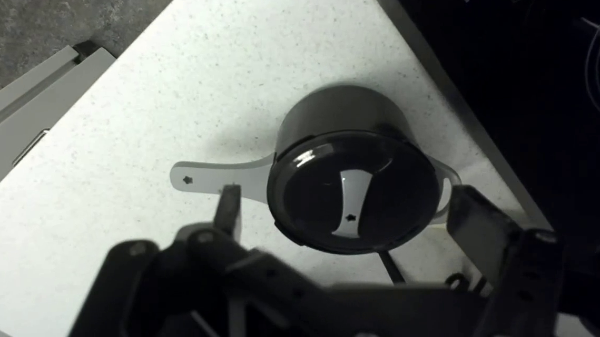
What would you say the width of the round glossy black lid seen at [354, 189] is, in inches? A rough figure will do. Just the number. 4
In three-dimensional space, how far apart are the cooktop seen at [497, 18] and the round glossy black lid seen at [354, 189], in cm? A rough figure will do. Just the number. 16
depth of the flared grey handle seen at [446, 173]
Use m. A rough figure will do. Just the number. 0.25
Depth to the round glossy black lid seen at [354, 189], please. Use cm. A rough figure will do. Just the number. 24
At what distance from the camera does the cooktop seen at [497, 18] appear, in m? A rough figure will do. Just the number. 0.26
